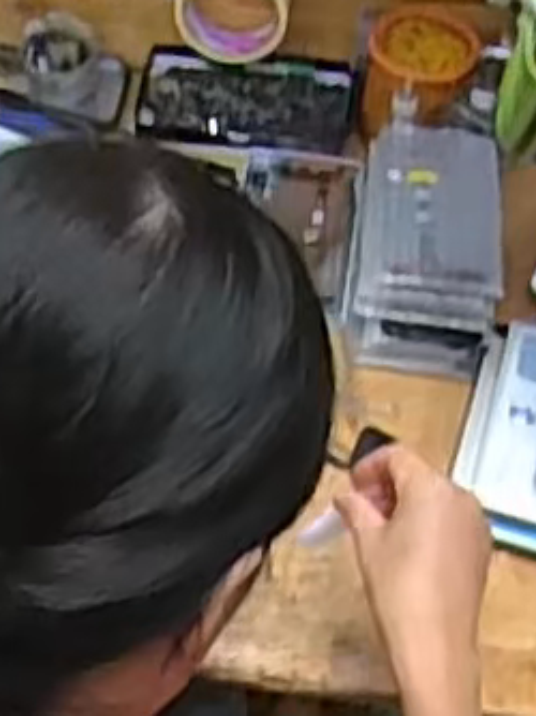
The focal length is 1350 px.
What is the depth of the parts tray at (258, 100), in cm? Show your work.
Edges: (139, 89), (355, 111)
Physical size ≈ 18.0 cm
Size in pixels = √((355 − 139)² + (111 − 89)²) = 217 px
Depth = focal length × physical size / size in pixels = 1350 × 18.0 / 217 = 112.0 cm
